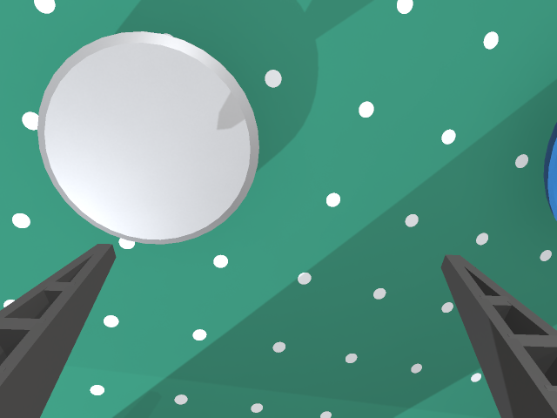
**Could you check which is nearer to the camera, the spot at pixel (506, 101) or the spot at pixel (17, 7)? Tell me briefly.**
The spot at pixel (17, 7), by the look of it.

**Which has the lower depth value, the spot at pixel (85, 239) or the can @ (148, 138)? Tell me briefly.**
Going with the can @ (148, 138).

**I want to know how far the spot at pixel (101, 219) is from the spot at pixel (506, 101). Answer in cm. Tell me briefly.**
Estimated: 20.9 centimetres.

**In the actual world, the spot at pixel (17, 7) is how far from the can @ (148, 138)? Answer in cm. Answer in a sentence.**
They're about 8.0 centimetres apart.

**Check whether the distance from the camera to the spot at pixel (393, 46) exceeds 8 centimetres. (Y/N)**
Y

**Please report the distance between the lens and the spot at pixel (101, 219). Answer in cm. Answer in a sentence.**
It's 15.1 centimetres away.

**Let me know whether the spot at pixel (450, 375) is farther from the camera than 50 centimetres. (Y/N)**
N

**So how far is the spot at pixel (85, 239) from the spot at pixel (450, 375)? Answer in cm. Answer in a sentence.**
I get 25.2 centimetres.

